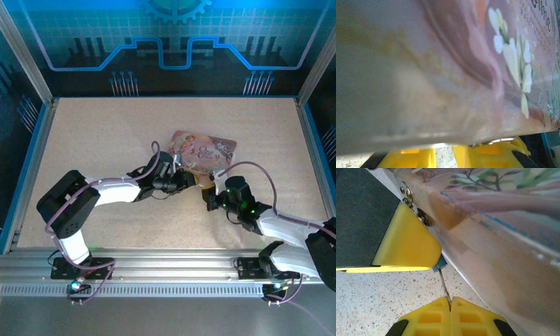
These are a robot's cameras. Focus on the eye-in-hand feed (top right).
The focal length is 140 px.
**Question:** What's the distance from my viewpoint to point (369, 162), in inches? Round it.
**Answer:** 2 in

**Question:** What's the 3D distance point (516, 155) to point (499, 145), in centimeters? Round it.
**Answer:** 1 cm

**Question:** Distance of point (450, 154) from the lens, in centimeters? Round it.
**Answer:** 24 cm

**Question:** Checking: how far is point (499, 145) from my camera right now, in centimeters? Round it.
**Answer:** 7 cm

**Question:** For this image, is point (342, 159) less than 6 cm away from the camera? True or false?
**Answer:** False

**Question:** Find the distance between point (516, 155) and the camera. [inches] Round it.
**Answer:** 2 in

